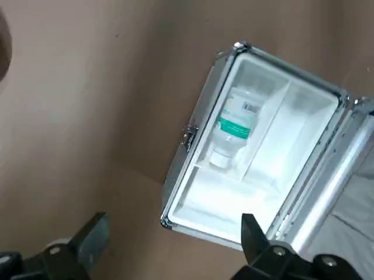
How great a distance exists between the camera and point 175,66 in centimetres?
36.3

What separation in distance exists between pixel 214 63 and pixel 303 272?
324 mm

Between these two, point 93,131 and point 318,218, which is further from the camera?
point 93,131

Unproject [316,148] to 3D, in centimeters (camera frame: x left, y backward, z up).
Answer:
(-16.6, -29.1, -0.6)

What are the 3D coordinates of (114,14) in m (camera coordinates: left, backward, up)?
(0.111, -0.337, 0.194)

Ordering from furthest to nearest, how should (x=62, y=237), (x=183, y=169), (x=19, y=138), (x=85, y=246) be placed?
(x=62, y=237)
(x=19, y=138)
(x=183, y=169)
(x=85, y=246)

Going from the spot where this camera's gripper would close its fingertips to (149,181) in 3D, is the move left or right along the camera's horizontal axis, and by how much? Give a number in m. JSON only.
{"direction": "left", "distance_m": 0.061}

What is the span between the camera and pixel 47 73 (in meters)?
0.352

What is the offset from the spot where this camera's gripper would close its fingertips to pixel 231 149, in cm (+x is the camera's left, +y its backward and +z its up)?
(-6.2, -12.3, 4.3)

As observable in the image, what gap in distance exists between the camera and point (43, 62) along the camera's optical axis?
0.347 m

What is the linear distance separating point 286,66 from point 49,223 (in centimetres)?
46.9

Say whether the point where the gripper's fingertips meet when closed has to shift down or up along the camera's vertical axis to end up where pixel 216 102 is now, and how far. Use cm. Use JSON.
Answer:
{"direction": "up", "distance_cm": 9.8}

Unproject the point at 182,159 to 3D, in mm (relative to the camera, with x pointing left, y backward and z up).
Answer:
(8, -304, -23)

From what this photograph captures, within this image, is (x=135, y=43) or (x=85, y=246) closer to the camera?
(x=85, y=246)

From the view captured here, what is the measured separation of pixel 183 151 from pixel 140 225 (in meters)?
0.202

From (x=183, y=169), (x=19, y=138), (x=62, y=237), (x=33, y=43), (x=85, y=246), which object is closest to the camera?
(x=85, y=246)

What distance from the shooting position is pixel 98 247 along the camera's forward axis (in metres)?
0.126

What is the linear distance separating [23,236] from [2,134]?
0.196m

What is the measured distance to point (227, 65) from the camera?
0.255m

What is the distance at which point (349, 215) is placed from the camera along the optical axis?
0.260 metres

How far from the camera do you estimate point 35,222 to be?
416 millimetres

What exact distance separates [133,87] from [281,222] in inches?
11.83

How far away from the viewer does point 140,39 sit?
34.9 centimetres

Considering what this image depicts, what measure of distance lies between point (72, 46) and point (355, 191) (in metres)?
0.435

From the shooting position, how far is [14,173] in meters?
0.390

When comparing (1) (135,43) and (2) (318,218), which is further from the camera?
(1) (135,43)

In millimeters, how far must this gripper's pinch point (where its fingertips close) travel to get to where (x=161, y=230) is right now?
310
